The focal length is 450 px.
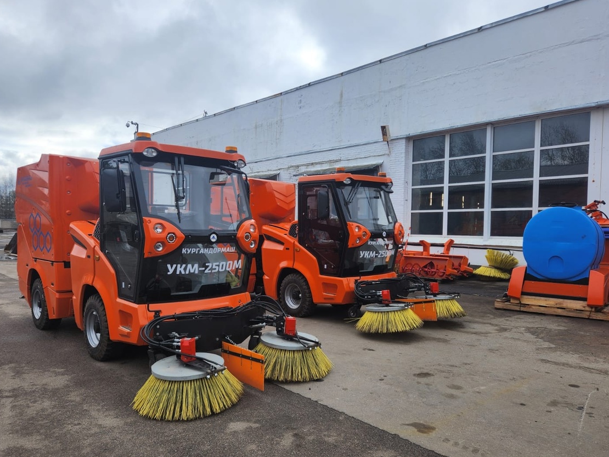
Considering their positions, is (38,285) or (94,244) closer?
(94,244)

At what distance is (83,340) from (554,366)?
18.4ft

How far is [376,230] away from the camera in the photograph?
6992 millimetres

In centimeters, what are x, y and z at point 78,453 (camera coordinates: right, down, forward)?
(-149, 149, 298)

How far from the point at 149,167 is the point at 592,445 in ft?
13.9

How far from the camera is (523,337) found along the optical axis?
6061 millimetres

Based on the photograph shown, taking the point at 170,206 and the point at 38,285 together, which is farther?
the point at 38,285

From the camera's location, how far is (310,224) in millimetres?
7059

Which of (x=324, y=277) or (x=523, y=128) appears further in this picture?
(x=523, y=128)

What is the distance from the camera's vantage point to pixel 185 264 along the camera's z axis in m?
4.34

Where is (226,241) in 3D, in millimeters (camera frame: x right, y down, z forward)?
(-783, 133, 4562)

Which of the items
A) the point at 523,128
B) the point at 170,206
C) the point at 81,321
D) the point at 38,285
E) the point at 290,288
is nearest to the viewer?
the point at 170,206

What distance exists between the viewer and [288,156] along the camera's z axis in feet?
57.3

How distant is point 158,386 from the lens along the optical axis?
3.52 m

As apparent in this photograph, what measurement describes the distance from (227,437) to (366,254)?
4120mm

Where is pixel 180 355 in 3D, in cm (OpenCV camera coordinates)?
(-100, 103, 366)

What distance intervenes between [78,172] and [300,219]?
320 cm

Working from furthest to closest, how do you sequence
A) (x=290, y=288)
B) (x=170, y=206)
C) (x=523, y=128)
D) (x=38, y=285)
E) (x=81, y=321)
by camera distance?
(x=523, y=128), (x=290, y=288), (x=38, y=285), (x=81, y=321), (x=170, y=206)

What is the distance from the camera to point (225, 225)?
181 inches

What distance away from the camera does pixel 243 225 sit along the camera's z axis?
4.68 m

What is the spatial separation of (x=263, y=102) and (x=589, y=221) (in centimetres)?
1394

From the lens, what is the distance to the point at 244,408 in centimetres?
369

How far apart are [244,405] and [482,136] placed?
11.1 metres
